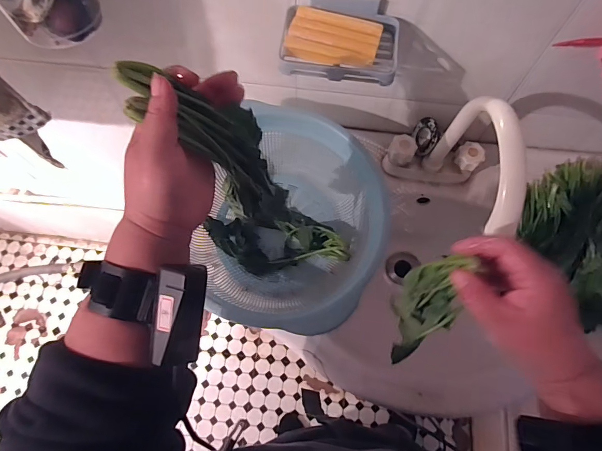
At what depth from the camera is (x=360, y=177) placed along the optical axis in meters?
0.516

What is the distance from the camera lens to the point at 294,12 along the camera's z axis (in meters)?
0.417

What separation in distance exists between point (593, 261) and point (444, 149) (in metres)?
0.255

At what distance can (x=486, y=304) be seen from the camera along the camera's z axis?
0.923 ft

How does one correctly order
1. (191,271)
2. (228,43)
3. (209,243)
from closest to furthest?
(191,271) → (228,43) → (209,243)

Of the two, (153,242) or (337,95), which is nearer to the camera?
(153,242)

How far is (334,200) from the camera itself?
0.576 m

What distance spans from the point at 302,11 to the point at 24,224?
1.411 meters

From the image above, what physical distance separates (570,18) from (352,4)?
0.239 meters

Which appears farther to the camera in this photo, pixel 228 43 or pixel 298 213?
pixel 298 213

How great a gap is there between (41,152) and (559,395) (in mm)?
600

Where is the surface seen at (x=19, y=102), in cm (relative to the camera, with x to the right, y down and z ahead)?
(-29.9, -13.1, 39.7)

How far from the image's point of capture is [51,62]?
2.324ft

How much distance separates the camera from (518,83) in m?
0.497

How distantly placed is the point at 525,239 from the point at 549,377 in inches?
14.28

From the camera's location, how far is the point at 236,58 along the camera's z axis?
0.519 m

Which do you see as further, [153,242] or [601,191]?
[601,191]

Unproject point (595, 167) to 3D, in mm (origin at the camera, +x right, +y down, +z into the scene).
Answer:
(423, -83, 537)

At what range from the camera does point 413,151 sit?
1.809 ft

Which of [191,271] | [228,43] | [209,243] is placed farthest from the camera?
[209,243]

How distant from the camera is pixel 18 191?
1.034 m

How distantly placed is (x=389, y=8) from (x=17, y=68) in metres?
0.634

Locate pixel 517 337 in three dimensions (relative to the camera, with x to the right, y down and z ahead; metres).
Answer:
(0.156, 0.081, 0.269)
